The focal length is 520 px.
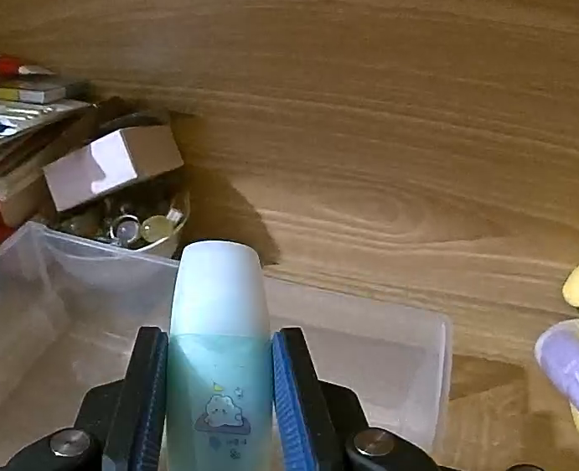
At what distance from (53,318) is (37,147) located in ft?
0.390

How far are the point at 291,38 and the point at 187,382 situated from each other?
260mm

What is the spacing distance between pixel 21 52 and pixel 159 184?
0.560 ft

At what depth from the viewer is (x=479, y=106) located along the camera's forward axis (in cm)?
30.3

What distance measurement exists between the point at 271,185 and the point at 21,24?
245 mm

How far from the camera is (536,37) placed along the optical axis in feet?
0.883

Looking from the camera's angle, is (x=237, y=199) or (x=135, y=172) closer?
(x=135, y=172)

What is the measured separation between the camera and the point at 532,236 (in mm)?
337

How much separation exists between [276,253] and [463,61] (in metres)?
0.202

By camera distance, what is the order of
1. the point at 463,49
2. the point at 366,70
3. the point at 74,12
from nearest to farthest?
the point at 463,49 → the point at 366,70 → the point at 74,12

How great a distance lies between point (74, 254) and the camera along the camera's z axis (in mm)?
299

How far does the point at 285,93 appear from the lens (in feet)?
1.100

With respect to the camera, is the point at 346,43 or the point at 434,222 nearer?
the point at 346,43

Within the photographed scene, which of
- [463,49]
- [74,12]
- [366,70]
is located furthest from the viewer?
[74,12]

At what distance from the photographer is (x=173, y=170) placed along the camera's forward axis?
0.383m

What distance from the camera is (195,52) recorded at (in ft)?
1.104

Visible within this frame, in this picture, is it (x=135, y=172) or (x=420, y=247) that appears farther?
(x=420, y=247)

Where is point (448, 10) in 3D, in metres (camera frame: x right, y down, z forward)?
(0.098, -0.131, 0.277)

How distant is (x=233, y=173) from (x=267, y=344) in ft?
0.887

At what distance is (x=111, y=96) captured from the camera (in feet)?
1.113

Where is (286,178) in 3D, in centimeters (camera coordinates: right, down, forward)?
(-0.2, -4.1, 36.8)

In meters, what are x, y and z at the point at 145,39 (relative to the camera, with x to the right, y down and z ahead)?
(-0.100, -0.140, 0.340)

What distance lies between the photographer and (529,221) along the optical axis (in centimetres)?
33.2
